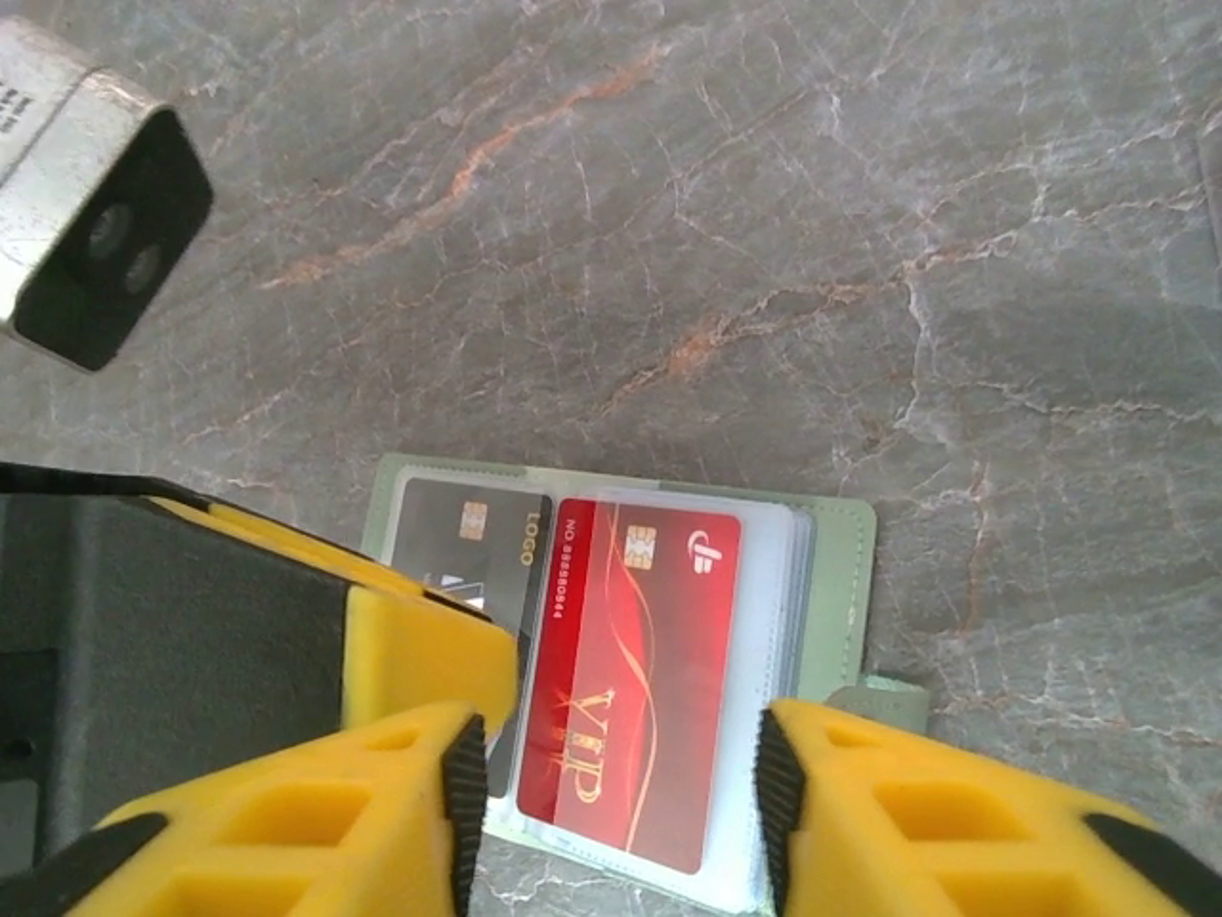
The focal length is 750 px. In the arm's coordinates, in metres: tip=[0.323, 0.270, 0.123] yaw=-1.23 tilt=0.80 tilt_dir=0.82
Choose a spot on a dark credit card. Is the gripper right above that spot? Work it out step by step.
Dark credit card: at (468, 564)
Spot straight below the gripper: (799, 682)
Error right in the picture ≈ -0.095 m
Error up in the picture ≈ 0.032 m
Picture right, in the arm's axes = (cos(yaw), sin(yaw)) = (cos(-1.23), sin(-1.23)) = (0.334, -0.942)
Picture up, in the arm's axes = (-sin(yaw), cos(yaw)) = (0.942, 0.334)
Move = error right * picture right + error up * picture up = -0.095 * (0.334, -0.942) + 0.032 * (0.942, 0.334) = (-0.002, 0.100) m
Target = tip + move = (0.323, 0.270) + (-0.002, 0.100) = (0.321, 0.370) m
Distance to move = sqrt((-0.002)^2 + 0.100^2) = 0.100 m
Lined up (within 0.02 m)? 0.100 >= 0.02, so no
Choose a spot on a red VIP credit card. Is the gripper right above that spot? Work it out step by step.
Red VIP credit card: at (640, 679)
Spot straight below the gripper: (799, 682)
Error right in the picture ≈ -0.037 m
Error up in the picture ≈ -0.001 m
Picture right, in the arm's axes = (cos(yaw), sin(yaw)) = (cos(-1.23), sin(-1.23)) = (0.334, -0.942)
Picture up, in the arm's axes = (-sin(yaw), cos(yaw)) = (0.942, 0.334)
Move = error right * picture right + error up * picture up = -0.037 * (0.334, -0.942) + (-0.001) * (0.942, 0.334) = (-0.013, 0.035) m
Target = tip + move = (0.323, 0.270) + (-0.013, 0.035) = (0.310, 0.305) m
Distance to move = sqrt((-0.013)^2 + 0.035^2) = 0.037 m
Lined up (within 0.02 m)? 0.037 >= 0.02, so no
